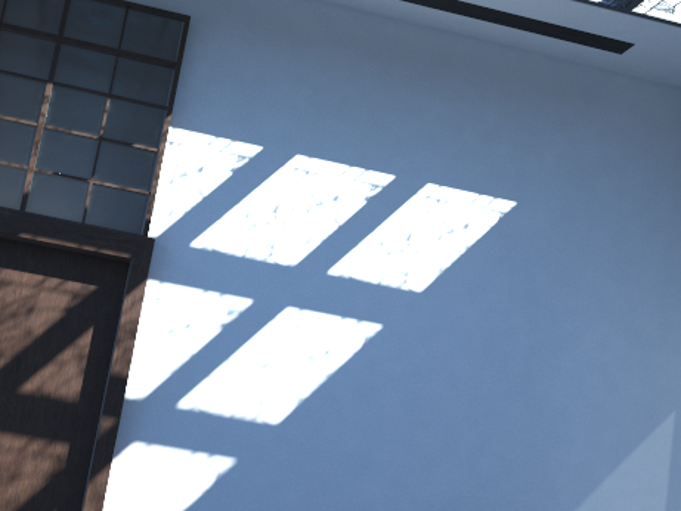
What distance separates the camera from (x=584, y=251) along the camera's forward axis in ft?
24.9

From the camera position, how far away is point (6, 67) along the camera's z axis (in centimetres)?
695

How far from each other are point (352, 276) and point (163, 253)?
1049 mm

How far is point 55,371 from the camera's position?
6.85 meters

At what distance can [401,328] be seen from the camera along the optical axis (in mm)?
7266

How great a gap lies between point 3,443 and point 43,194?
1309 mm

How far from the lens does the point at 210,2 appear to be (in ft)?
24.0

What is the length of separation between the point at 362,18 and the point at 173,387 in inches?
93.5

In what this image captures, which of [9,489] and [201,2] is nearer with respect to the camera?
[9,489]

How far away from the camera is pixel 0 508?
21.9 ft

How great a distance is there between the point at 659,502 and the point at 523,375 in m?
1.06

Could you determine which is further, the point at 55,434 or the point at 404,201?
the point at 404,201

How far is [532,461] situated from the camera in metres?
7.31

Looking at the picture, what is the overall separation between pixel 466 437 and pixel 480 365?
412mm

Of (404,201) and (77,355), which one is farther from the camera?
(404,201)

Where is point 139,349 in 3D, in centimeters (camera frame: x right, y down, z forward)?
(-106, 49, 691)

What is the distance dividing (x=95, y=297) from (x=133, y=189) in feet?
2.00

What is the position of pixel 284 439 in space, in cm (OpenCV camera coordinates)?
(-30, 98, 702)

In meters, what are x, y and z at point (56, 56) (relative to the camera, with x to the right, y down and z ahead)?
(-1.52, -1.07, 7.00)

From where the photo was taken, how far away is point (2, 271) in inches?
271

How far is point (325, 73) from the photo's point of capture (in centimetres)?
741
